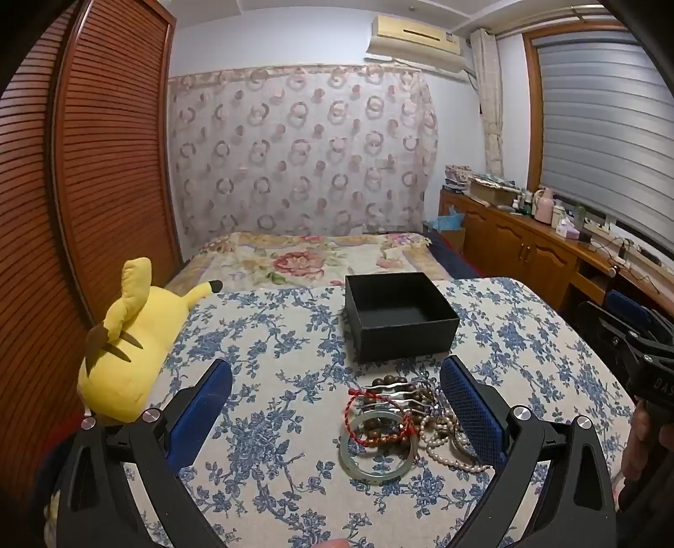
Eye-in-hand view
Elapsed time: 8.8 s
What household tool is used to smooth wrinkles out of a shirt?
An iron.

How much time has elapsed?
8.8 s

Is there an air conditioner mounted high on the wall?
Yes, there is.

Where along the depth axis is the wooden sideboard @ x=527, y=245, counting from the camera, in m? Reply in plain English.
Seen from the camera, the wooden sideboard @ x=527, y=245 lies at a depth of 1.27 m.

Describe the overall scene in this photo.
A bedroom is seen from behind two dark gripper jaws with blue pads. In front is a surface covered in patterned cloth, holding a box and a pile of bracelets and beads, with a plush toy to the left. A bed, a patterned curtain, wooden furniture and a window with a blind are further back.

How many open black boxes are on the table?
There is one open black box.

